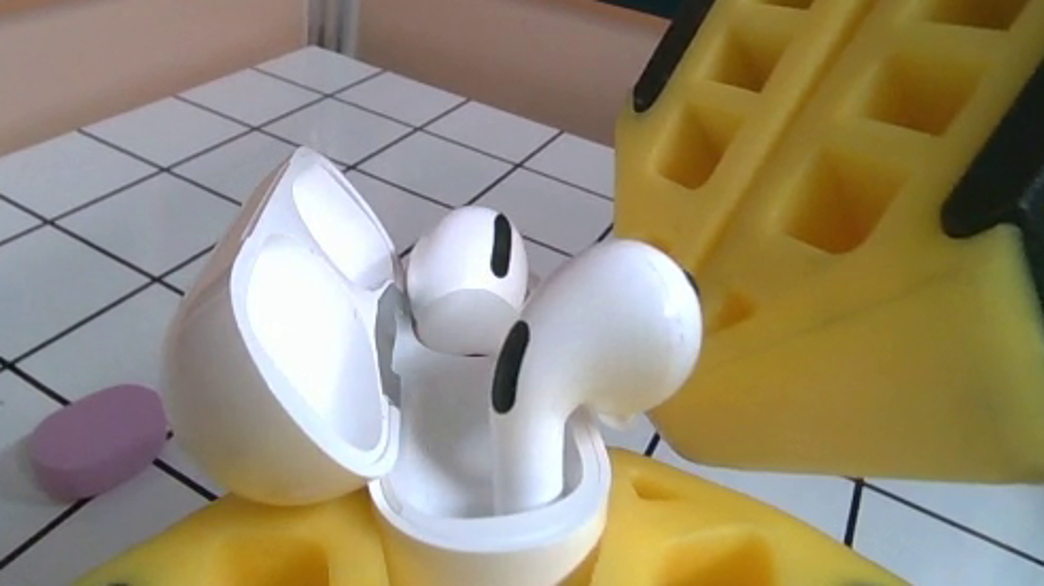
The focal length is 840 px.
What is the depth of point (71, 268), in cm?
50.9
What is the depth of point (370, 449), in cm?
6.9
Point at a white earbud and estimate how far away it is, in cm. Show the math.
Location: (605, 340)
Endpoints: (493, 441), (684, 272)
Apparent span = √((684 − 493)² + (441 − 272)²) = 255 px
Physical span ≈ 2.2 cm
Distance from the camera = focal length × physical span ÷ apparent span = 840 × 2.2 ÷ 255 = 7.2 cm
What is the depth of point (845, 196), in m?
0.084
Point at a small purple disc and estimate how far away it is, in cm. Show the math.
Location: (102, 440)
Endpoints: (79, 400), (121, 483)
Apparent span = √((121 − 79)² + (483 − 400)²) = 93 px
Physical span ≈ 4.3 cm
Distance from the camera = focal length × physical span ÷ apparent span = 840 × 4.3 ÷ 93 = 38.8 cm
